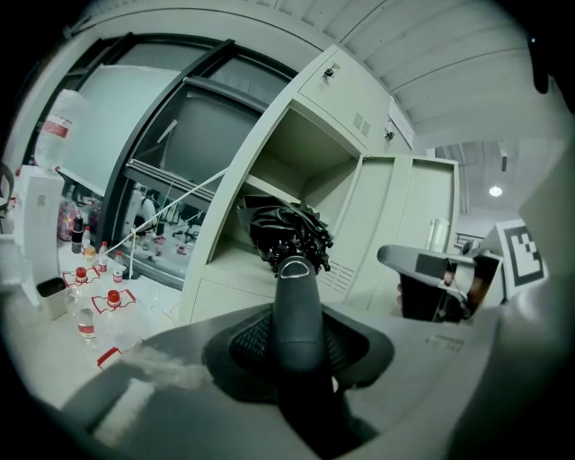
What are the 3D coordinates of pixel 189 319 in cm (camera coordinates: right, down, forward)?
(-20.7, 17.8, 21.0)

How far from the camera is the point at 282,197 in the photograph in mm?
316

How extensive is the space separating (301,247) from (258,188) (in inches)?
8.86

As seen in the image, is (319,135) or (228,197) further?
(319,135)

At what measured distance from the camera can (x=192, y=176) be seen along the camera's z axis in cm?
84.8

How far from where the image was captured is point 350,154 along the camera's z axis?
34.8 cm

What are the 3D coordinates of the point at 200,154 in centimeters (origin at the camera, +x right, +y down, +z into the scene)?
(-67.6, -59.0, 82.7)

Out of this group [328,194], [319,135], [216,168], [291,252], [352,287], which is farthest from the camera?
[216,168]

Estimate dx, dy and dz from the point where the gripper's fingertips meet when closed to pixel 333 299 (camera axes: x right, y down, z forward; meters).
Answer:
(0.090, 0.100, 0.173)

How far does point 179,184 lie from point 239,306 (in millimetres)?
896

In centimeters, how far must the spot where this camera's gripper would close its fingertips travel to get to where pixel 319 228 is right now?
6.4

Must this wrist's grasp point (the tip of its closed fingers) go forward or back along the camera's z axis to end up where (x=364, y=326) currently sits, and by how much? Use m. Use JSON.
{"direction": "back", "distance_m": 0.051}

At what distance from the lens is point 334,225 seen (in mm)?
335

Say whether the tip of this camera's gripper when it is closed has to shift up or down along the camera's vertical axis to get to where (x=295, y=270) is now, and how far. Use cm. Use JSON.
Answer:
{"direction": "up", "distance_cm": 2.2}

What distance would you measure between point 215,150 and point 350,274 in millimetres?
1150

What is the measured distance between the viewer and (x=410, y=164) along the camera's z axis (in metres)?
0.24

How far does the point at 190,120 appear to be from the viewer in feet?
2.40

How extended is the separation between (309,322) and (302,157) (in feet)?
1.84

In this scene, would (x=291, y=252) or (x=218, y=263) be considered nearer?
(x=291, y=252)

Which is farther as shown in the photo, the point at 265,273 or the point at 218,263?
the point at 265,273

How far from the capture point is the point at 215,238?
9.02 inches

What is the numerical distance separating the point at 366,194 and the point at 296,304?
1.062ft

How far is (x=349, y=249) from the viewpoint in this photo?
0.30 metres

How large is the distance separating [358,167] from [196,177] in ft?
3.50

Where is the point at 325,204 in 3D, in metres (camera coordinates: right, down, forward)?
(0.115, -0.092, 0.431)

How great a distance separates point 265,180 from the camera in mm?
624

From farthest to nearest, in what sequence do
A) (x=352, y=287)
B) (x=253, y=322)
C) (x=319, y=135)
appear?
(x=319, y=135)
(x=352, y=287)
(x=253, y=322)
